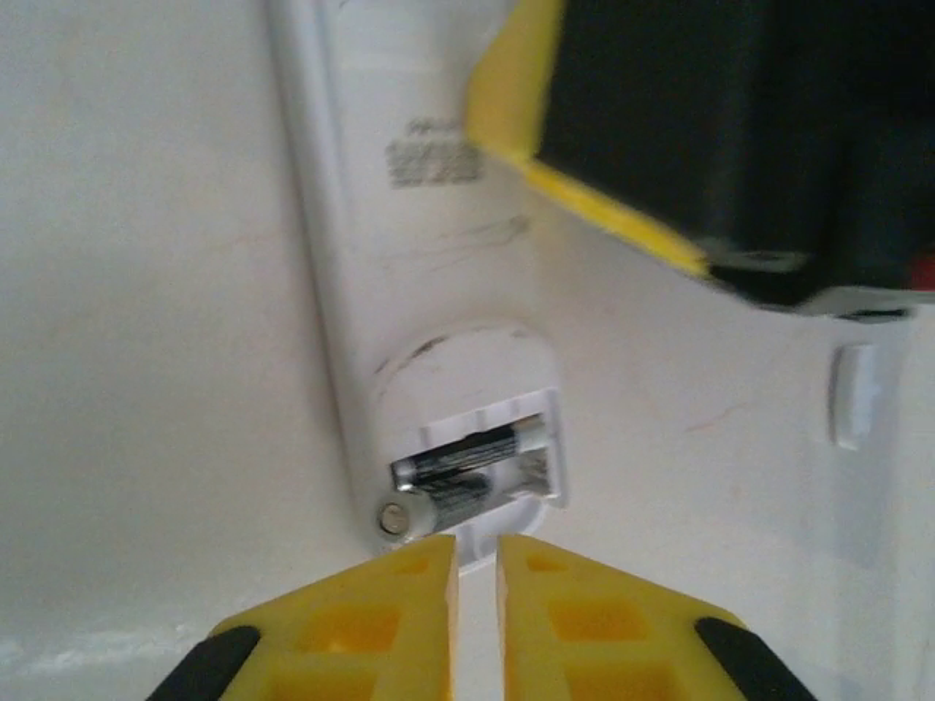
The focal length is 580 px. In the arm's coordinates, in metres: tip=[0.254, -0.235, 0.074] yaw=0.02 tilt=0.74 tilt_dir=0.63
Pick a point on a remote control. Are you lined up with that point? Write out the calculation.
Remote control: at (365, 219)
Where the gripper would land, going straight down: (378, 508)
Gap right in the picture: about -0.001 m
Gap up in the picture: about 0.060 m
Picture right, in the arm's axes = (cos(yaw), sin(yaw)) = (cos(0.02), sin(0.02)) = (1.000, 0.020)
Picture up, in the arm's axes = (-sin(yaw), cos(yaw)) = (-0.020, 1.000)
Move = gap right * picture right + gap up * picture up = -0.001 * (1.000, 0.020) + 0.060 * (-0.020, 1.000) = (-0.002, 0.060) m
Goal = tip + move = (0.254, -0.235) + (-0.002, 0.060) = (0.252, -0.175) m
Length of the move = sqrt((-0.002)^2 + 0.060^2) = 0.060 m
Lined up (within 0.02 m)? 0.060 >= 0.02, so no
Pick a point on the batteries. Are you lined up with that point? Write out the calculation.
Batteries: at (456, 479)
Where the gripper would land, going straight down: (378, 508)
Gap right in the picture: about 0.022 m
Gap up in the picture: about 0.002 m
Picture right, in the arm's axes = (cos(yaw), sin(yaw)) = (cos(0.02), sin(0.02)) = (1.000, 0.020)
Picture up, in the arm's axes = (-sin(yaw), cos(yaw)) = (-0.020, 1.000)
Move = gap right * picture right + gap up * picture up = 0.022 * (1.000, 0.020) + 0.002 * (-0.020, 1.000) = (0.022, 0.002) m
Goal = tip + move = (0.254, -0.235) + (0.022, 0.002) = (0.276, -0.233) m
Length of the move = sqrt(0.022^2 + 0.002^2) = 0.022 m
Lined up (within 0.02 m)? 0.022 >= 0.02, so no
